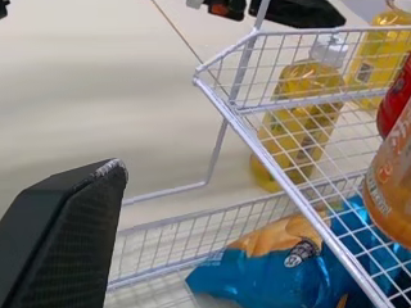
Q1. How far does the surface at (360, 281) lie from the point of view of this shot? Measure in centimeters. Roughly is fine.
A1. 18cm

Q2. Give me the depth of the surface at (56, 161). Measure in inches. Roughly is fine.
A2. 17in

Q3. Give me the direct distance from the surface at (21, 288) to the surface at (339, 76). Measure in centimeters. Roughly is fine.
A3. 36cm

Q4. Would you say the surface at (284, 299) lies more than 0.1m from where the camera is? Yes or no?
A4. yes

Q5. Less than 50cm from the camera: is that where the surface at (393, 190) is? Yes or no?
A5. yes

